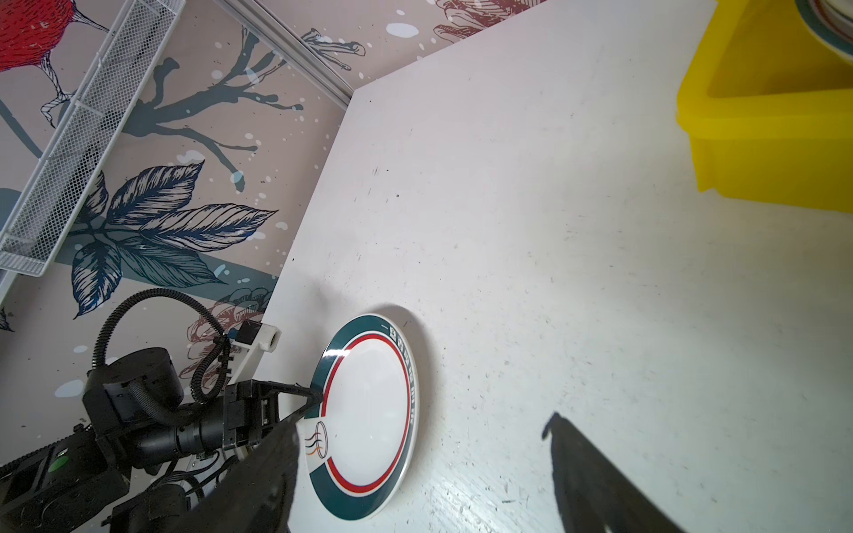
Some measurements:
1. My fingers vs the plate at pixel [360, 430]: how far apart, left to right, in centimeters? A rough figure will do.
7 to the left
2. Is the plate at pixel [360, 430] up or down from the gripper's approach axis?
down
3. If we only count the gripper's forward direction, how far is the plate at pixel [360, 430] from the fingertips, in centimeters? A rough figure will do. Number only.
17
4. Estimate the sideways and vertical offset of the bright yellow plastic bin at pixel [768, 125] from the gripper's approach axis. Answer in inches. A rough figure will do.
6 to the right; 3 up
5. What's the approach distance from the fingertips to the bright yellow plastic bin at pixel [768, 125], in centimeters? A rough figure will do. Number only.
7
